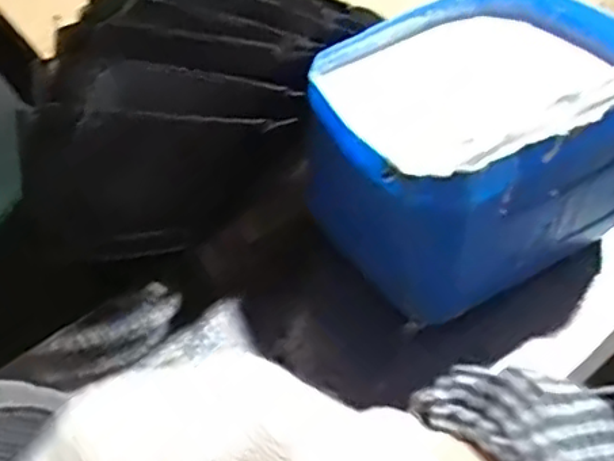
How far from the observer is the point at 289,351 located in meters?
0.46

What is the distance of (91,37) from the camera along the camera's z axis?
429 mm

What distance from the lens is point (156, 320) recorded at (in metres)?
0.47

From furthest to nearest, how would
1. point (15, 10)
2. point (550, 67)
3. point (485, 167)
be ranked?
point (15, 10) > point (550, 67) > point (485, 167)

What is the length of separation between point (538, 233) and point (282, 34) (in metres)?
0.19

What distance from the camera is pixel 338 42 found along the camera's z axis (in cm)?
47.8

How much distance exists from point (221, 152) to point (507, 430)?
1.051 ft

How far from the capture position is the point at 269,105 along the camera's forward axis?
0.44 m

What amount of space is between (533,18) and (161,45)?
0.25 meters

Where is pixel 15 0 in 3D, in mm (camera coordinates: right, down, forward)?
(-271, -214, 678)

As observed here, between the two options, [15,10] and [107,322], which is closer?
[107,322]

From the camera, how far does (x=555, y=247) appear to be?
0.47 m

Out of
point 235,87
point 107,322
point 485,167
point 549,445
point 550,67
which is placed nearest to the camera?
point 549,445

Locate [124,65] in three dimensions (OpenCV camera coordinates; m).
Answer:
(-0.104, -0.094, 0.423)

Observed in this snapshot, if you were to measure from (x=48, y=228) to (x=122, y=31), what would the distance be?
4.81 inches

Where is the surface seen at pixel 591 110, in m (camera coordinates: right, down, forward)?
(0.151, -0.065, 0.424)

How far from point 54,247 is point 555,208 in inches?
11.08

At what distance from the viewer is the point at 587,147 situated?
42.3 centimetres

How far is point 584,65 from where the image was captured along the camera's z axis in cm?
49.9

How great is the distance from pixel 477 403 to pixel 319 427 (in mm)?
63

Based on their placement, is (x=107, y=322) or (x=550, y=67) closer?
(x=107, y=322)

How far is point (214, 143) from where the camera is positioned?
0.53 metres

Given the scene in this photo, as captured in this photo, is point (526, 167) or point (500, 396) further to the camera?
point (526, 167)
